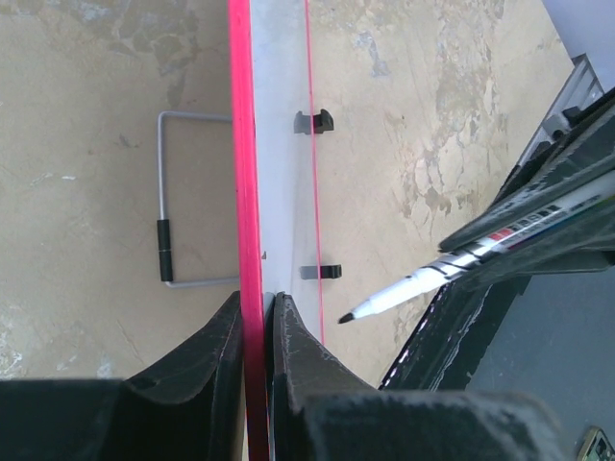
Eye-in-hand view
> I need to know: is the spot at (578, 397) over 40 centimeters from the camera?
yep
> Depth comparison between the spot at (383, 30) and the spot at (263, 395): which is farther?
the spot at (383, 30)
> What's the as-the-crow-flies distance from the spot at (55, 340) to the spot at (73, 400)?
33.2 centimeters
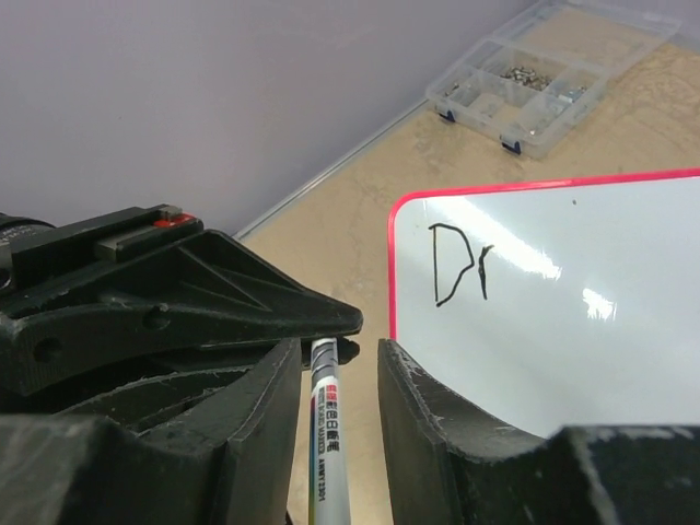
> I need to know: is the spot at (155, 393) over 20 centimeters from the camera?
nope
> Depth comparison between the spot at (652, 296) and the spot at (683, 105): which is farther?
the spot at (683, 105)
> What's the as-the-crow-flies distance from the spot at (652, 296) to the spot at (683, 105)?
36.2 centimeters
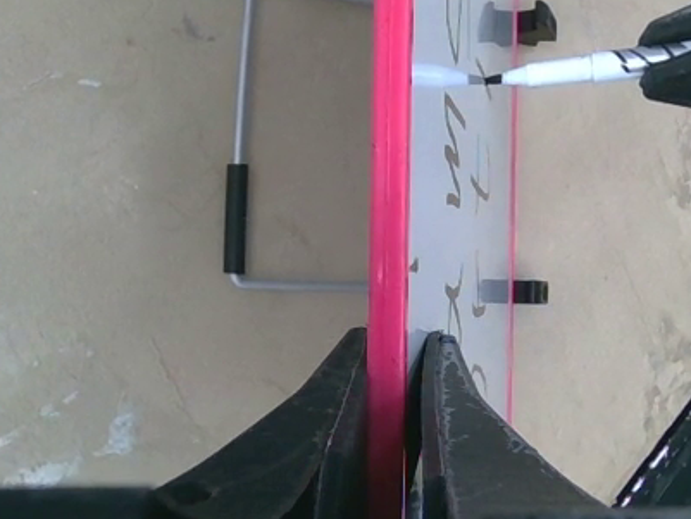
> I need to know: is the spot at (68, 92) over 21 centimeters from the camera?
yep
> Depth comparison between the spot at (540, 435) and the spot at (30, 202): which is farther?
the spot at (540, 435)
> What's the as-the-crow-flies distance from the spot at (540, 435) to the spot at (428, 337)?
32.9 centimeters
